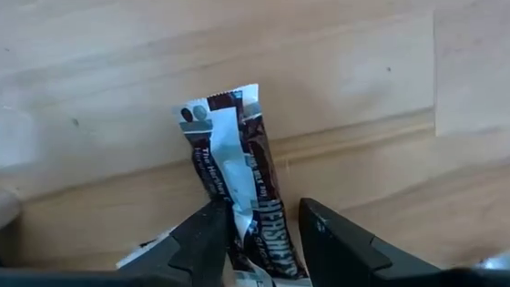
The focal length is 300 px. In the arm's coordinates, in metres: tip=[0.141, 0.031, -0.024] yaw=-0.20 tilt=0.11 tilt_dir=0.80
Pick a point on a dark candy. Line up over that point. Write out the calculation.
Dark candy: at (250, 200)
Going straight down, the gripper lands at: (266, 213)
Error right in the picture ≈ -0.007 m
Error up in the picture ≈ 0.011 m
Picture right, in the arm's axes = (cos(yaw), sin(yaw)) = (cos(-0.20), sin(-0.20)) = (0.980, -0.199)
Picture up, in the arm's axes = (-sin(yaw), cos(yaw)) = (0.199, 0.980)
Move = error right · picture right + error up · picture up = -0.007 · (0.980, -0.199) + 0.011 · (0.199, 0.980) = (-0.005, 0.012) m
Target = tip + move = (0.141, 0.031) + (-0.005, 0.012) = (0.136, 0.043) m
Distance to move = √((-0.005)² + 0.012²) = 0.013 m
Lined up already (within 0.02 m)? 0.013 < 0.02, so yes
